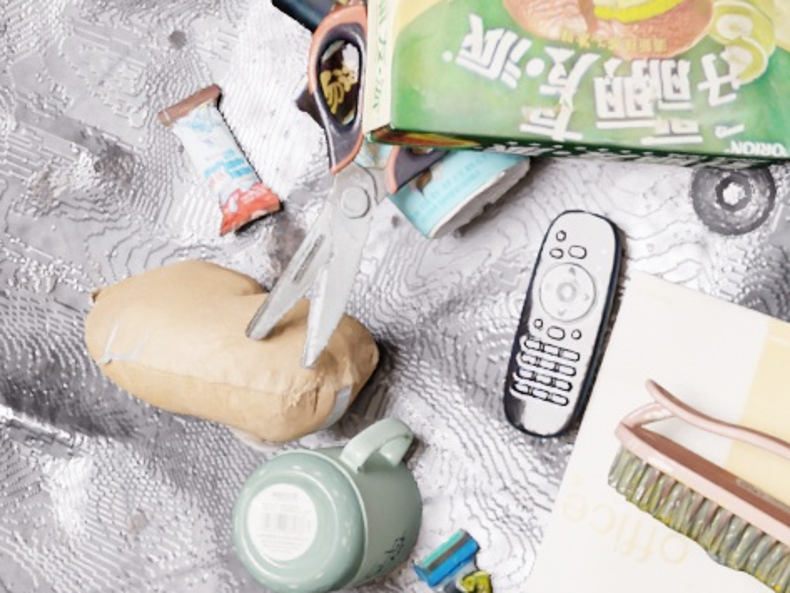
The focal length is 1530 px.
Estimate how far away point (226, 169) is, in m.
0.991
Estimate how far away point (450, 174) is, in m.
0.865
